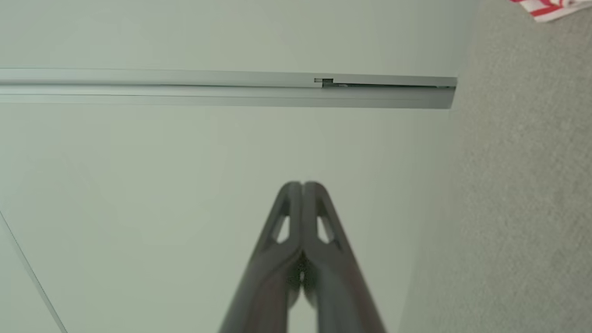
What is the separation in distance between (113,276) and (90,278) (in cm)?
6.4

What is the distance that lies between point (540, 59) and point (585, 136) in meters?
0.065

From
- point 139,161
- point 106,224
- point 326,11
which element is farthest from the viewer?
point 106,224

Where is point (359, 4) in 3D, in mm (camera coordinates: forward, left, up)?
(640, -104, 269)

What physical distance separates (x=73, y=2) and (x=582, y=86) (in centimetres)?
73.4

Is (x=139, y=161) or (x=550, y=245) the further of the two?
(x=139, y=161)

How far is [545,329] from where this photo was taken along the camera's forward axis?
0.692 feet

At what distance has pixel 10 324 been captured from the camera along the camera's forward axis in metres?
1.173

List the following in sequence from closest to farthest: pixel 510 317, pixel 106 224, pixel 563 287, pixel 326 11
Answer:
1. pixel 563 287
2. pixel 510 317
3. pixel 326 11
4. pixel 106 224

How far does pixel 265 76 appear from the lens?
0.718 metres

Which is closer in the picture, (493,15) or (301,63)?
(493,15)

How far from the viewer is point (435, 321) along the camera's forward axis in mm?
396

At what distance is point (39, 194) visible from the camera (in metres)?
0.889

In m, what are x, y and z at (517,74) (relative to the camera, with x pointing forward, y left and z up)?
(0.256, -0.150, 0.062)

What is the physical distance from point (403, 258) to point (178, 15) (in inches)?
29.70

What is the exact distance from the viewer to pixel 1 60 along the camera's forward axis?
71.4 cm

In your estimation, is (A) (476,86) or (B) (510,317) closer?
(B) (510,317)

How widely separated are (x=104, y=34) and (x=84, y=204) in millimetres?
418

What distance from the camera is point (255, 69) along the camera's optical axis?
2.335 ft

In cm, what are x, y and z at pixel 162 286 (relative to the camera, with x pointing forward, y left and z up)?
(106.0, 36.8, -33.0)

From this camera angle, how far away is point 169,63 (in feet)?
2.329

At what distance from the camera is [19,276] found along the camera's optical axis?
3.419 ft

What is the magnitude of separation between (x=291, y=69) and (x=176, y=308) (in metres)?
0.787
